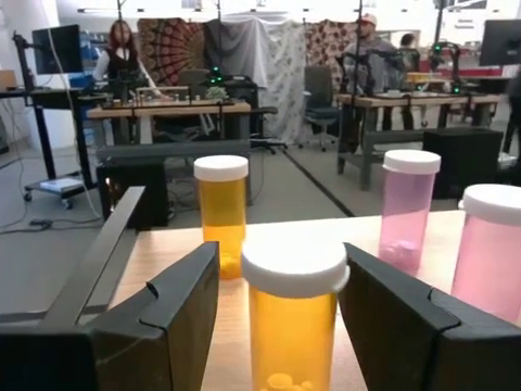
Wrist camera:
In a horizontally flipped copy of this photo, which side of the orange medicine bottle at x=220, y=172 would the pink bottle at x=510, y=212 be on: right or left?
left

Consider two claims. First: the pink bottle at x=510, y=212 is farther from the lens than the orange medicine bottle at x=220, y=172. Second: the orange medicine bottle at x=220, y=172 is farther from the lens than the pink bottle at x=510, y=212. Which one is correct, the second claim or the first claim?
the second claim

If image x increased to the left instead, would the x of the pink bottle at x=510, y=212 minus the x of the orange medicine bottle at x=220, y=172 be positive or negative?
negative

